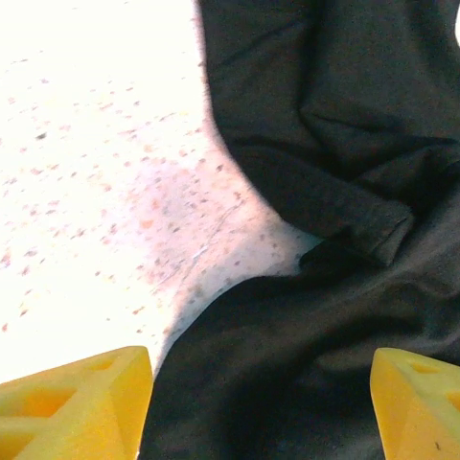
The left-right offset of the black cloth @ (363, 124) with respect to the end effector is 2.0 inches to the right.
Measured along the approach axis, the fingertips are short of the black cloth @ (363, 124) by 5.0 inches.
